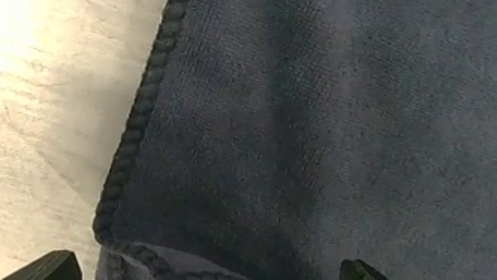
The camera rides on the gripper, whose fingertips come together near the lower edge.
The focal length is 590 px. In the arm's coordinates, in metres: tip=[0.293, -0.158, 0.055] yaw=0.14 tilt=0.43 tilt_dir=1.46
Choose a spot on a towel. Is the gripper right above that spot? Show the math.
Towel: pixel (427, 66)
Going straight down, the gripper lands at: (198, 202)
Error right in the picture ≈ 0.066 m
Error up in the picture ≈ 0.041 m
Picture right, in the arm's axes = (cos(yaw), sin(yaw)) = (cos(0.14), sin(0.14)) = (0.990, 0.140)
Picture up, in the arm's axes = (-sin(yaw), cos(yaw)) = (-0.140, 0.990)
Move = error right * picture right + error up * picture up = 0.066 * (0.990, 0.140) + 0.041 * (-0.140, 0.990) = (0.060, 0.050) m
New position = tip + move = (0.293, -0.158) + (0.060, 0.050) = (0.353, -0.108) m
Distance to move = sqrt(0.060^2 + 0.050^2) = 0.078 m
Lined up (within 0.02 m)? 0.078 >= 0.02, so no
